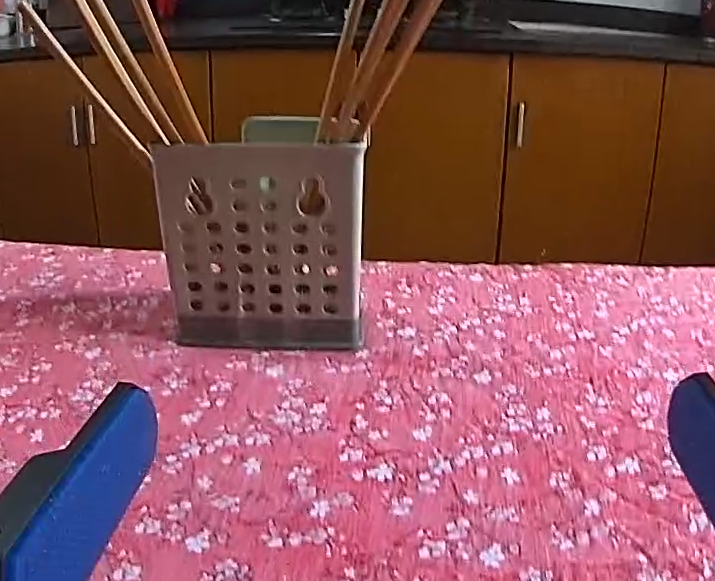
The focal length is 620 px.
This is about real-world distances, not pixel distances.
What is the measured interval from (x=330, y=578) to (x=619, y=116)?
151.8cm

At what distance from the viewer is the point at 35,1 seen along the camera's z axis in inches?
74.72

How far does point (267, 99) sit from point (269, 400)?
1291 mm

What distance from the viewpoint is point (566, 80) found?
1445mm

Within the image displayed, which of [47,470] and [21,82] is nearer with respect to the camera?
[47,470]

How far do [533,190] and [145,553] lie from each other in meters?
1.49

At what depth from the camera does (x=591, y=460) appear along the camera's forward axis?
31.7cm

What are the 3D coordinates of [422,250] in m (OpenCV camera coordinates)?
(0.178, -0.110, 1.693)

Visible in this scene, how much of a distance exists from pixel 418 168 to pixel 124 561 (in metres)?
1.43

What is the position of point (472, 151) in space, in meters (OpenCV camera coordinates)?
(0.296, -0.358, 1.551)

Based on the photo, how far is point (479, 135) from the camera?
5.021 ft

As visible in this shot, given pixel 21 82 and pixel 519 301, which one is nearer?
pixel 519 301

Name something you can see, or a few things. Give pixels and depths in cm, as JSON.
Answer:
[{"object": "red floral cloth", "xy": [516, 508], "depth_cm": 29.0}, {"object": "beige perforated utensil holder", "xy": [266, 248], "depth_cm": 39.4}]

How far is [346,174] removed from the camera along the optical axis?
368 millimetres

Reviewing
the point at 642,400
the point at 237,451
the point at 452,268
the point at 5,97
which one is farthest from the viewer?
the point at 5,97

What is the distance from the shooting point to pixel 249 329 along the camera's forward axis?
42.5 centimetres

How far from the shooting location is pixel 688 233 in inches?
63.24

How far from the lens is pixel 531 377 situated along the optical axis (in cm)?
39.3
